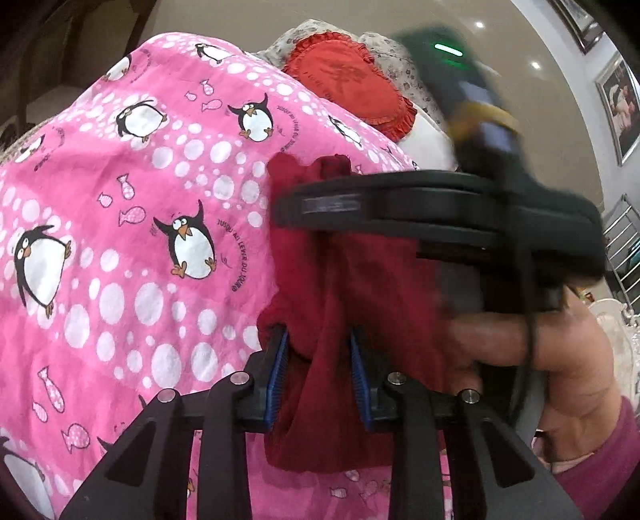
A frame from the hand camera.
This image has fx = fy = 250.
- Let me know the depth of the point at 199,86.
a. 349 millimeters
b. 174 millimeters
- b.
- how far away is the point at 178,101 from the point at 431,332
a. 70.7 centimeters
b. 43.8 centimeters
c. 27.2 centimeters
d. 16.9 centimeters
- c.
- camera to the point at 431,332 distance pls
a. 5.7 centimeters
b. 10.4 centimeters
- b.
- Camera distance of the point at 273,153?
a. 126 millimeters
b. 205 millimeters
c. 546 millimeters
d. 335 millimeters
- b.
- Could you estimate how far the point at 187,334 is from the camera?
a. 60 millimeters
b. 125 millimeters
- b.
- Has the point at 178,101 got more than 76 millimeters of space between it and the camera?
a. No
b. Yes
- b.
